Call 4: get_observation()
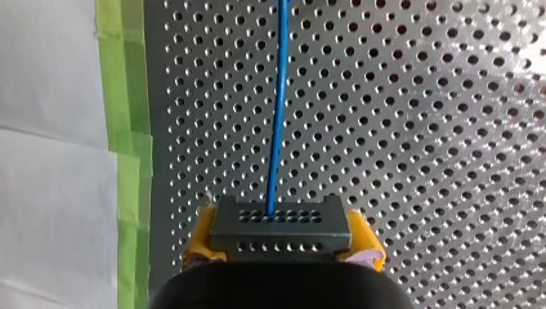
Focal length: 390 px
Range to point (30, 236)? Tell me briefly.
Point (30, 236) sits about 0.502 metres away.
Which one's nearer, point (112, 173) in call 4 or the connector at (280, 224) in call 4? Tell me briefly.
The connector at (280, 224) in call 4 is nearer the lens.
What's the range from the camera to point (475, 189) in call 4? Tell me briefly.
Somewhere near 0.354 metres.
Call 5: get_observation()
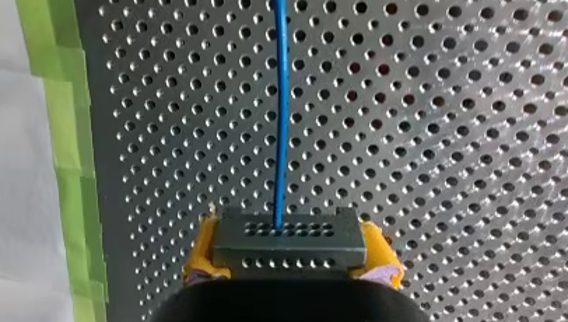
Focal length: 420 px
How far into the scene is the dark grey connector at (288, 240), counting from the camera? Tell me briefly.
Somewhere near 0.112 metres.
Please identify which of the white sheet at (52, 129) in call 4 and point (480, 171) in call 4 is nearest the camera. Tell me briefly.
The nearer one is point (480, 171) in call 4.
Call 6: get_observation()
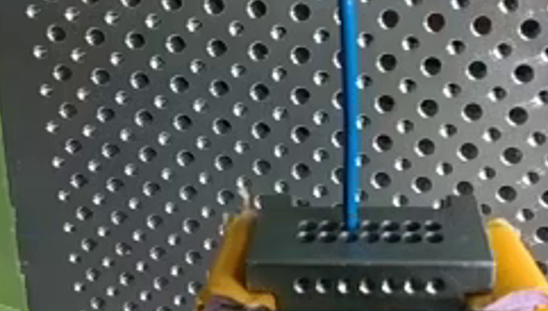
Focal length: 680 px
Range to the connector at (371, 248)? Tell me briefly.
Maybe 0.112 metres.
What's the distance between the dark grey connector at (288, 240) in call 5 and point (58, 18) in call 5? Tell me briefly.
The distance is about 0.310 metres.
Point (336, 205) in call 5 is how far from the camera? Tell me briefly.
Somewhere near 0.347 metres.
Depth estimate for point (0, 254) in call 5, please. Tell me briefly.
Around 0.454 metres.
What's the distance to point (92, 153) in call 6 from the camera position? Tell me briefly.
0.370 metres from the camera.
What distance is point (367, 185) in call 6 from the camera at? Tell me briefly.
The camera is 0.334 metres from point (367, 185) in call 6.
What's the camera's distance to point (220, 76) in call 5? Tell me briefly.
0.323 metres or so.
